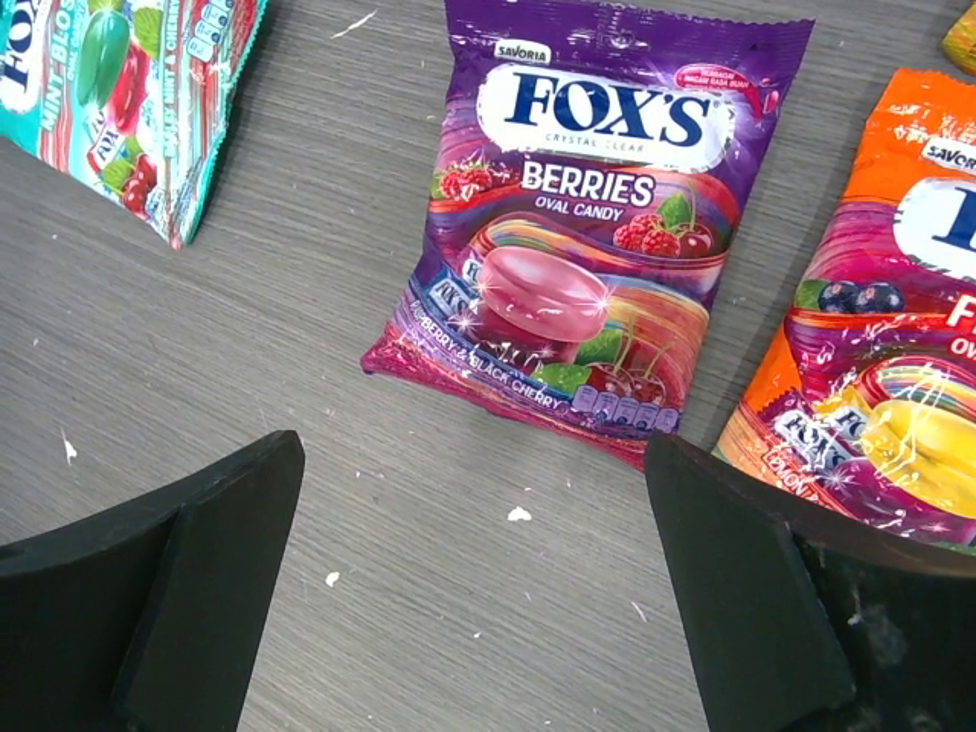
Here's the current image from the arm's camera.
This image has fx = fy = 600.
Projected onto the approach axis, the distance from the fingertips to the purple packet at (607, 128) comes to 13.3 centimeters.
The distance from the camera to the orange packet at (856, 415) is 20.6 centimeters.
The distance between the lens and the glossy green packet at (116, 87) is 30.0 centimeters.
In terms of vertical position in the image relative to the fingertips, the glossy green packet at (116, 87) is further up.
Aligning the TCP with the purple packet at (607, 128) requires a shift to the right.
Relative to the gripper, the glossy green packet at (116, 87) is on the left.
